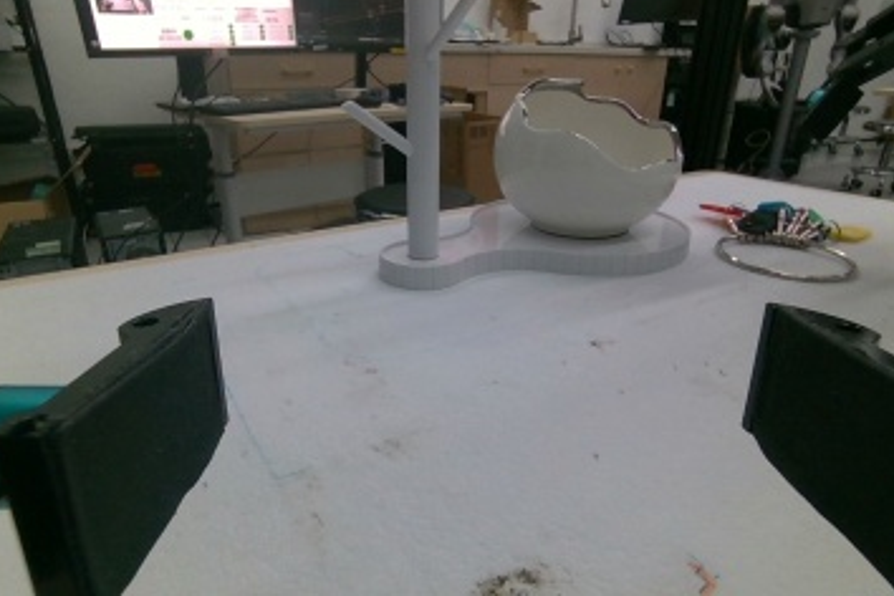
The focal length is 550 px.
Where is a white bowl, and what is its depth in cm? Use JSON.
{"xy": [587, 160], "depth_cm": 35.5}
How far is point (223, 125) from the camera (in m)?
1.397
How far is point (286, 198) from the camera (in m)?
1.948
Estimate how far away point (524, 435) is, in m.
0.215
